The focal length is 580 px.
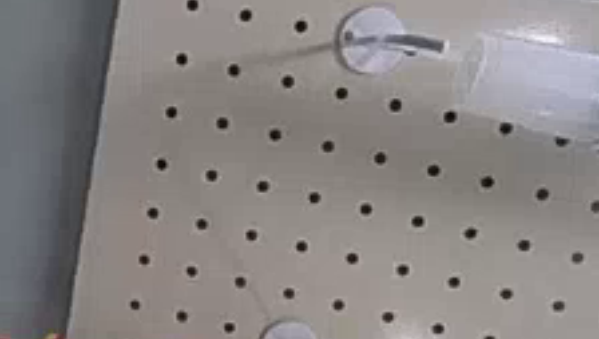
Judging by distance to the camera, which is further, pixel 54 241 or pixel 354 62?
pixel 54 241

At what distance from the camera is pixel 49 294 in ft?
1.171

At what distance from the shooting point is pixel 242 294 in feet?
1.097

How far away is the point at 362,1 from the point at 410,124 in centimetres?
6.9

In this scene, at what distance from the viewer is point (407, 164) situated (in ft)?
1.080

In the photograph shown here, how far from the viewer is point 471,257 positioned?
0.338 meters

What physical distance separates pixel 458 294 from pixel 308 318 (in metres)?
0.084

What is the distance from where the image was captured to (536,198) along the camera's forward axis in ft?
1.101

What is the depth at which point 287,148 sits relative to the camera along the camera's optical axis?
0.325 meters

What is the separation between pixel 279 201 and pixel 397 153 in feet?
0.223

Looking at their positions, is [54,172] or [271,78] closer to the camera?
[271,78]

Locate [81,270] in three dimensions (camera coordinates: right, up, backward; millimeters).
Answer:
(-130, -61, -329)

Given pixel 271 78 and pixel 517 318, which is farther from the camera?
pixel 517 318

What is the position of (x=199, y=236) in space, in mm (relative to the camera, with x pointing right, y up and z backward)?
(-58, -39, -329)

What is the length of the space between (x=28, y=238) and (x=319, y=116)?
200mm

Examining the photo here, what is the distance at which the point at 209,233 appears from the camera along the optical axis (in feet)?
1.080

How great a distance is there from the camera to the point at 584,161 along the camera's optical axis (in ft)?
1.097

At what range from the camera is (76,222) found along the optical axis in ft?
1.152

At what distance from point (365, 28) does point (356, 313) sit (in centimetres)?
15.8

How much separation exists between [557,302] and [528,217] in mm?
53

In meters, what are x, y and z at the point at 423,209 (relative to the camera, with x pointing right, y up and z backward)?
(0.066, -0.023, -0.333)
